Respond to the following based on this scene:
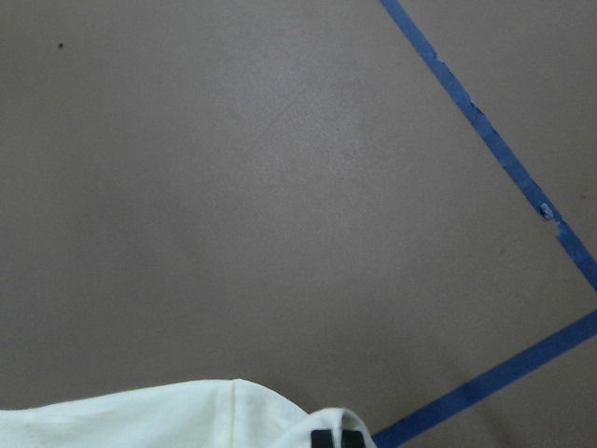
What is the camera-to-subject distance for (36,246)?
0.27 metres

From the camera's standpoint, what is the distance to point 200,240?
10.09 inches

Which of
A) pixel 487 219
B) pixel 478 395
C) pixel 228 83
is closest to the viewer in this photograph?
pixel 478 395

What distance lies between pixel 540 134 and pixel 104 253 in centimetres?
26.8

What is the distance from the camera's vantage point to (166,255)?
0.840ft

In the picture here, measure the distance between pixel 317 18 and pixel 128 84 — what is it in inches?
5.39

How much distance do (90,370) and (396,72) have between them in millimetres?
255

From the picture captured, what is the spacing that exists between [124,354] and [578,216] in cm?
26.3

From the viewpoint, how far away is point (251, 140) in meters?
0.27

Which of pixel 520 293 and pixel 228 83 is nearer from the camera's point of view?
pixel 520 293

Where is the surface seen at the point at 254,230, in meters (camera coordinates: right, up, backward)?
(-0.027, -0.004, -0.254)

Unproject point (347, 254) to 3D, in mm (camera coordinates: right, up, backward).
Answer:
(27, -18, -244)

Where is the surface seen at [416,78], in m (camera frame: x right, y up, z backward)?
(0.073, 0.090, -0.271)

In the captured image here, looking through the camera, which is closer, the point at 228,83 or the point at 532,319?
the point at 532,319

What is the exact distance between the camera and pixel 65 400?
239mm

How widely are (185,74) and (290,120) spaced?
83 mm

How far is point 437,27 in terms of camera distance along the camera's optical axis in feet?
0.92

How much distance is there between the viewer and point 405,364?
0.22 meters

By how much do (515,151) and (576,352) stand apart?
0.11 metres

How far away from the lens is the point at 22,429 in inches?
9.20

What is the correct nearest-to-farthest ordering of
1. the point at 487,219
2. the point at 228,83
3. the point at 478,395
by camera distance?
the point at 478,395 < the point at 487,219 < the point at 228,83

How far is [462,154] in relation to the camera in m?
0.25
